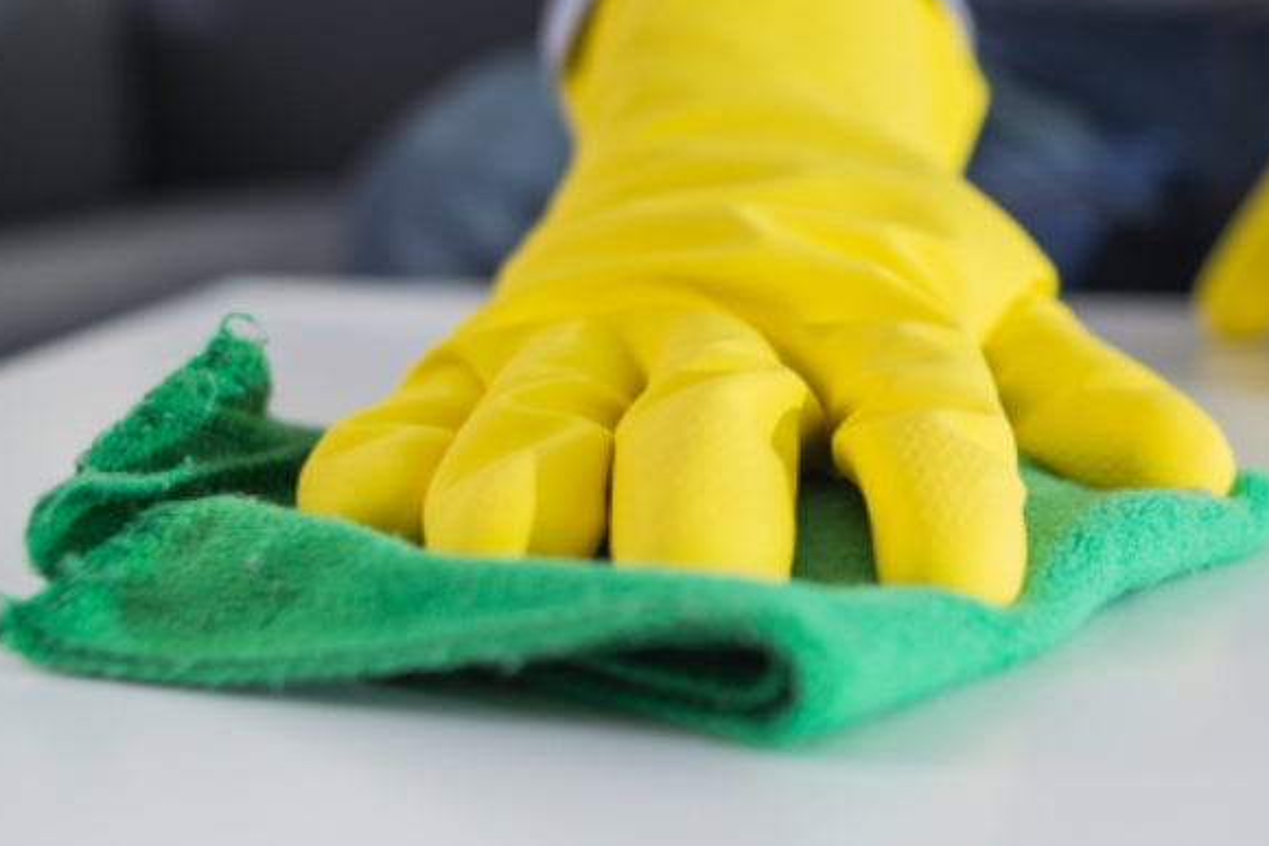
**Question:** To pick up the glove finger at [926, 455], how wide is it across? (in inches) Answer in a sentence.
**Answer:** In reality, the glove finger at [926, 455] is 1.0 inches wide.

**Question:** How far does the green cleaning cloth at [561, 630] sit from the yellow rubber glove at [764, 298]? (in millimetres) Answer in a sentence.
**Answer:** The Euclidean distance from the yellow rubber glove at [764, 298] to the green cleaning cloth at [561, 630] measures 156 millimetres.

